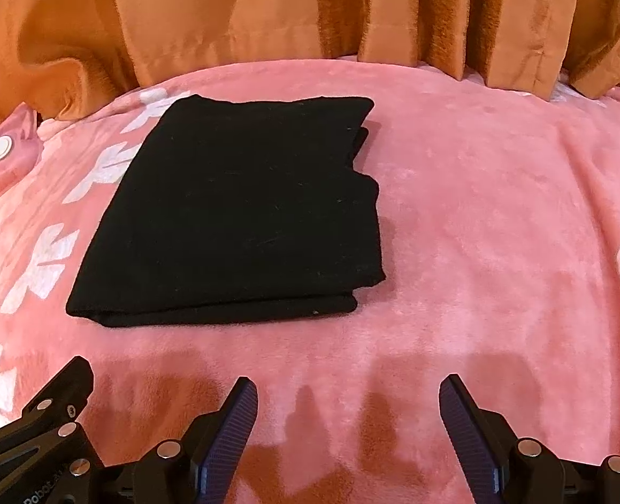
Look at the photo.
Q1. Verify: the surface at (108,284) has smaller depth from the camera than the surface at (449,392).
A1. No.

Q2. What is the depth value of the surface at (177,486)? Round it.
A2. It's about 2 in away.

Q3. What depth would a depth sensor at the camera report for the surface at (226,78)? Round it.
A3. It's 18 in away.

